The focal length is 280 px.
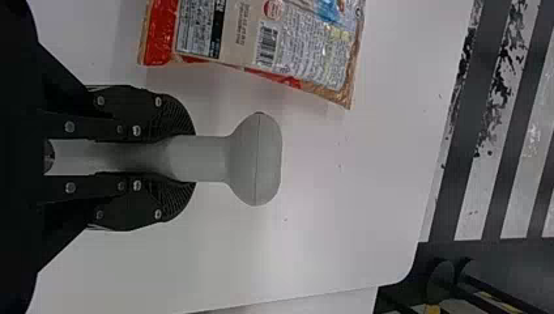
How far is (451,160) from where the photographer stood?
1863mm

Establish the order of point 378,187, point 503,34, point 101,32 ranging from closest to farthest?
1. point 101,32
2. point 378,187
3. point 503,34

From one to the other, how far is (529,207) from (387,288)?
193.1 centimetres

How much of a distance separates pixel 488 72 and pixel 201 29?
2.293 meters

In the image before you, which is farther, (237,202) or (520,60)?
(520,60)

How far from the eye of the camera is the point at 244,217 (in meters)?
0.315

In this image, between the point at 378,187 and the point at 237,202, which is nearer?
the point at 237,202

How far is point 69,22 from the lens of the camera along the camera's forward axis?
8.51 inches

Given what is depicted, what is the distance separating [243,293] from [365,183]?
0.706 ft

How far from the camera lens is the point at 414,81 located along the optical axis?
42.4cm

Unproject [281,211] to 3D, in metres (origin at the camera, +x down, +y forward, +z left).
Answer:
(0.066, 0.339, 0.000)

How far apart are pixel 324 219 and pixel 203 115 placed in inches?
8.10

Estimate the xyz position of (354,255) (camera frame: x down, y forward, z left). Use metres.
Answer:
(0.147, 0.415, -0.107)

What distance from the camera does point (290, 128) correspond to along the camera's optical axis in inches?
12.91

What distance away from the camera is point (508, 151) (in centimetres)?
225.0

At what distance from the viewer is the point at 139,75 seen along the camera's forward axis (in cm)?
24.4

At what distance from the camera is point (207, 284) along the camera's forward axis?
305 mm

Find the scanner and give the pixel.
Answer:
(255, 158)
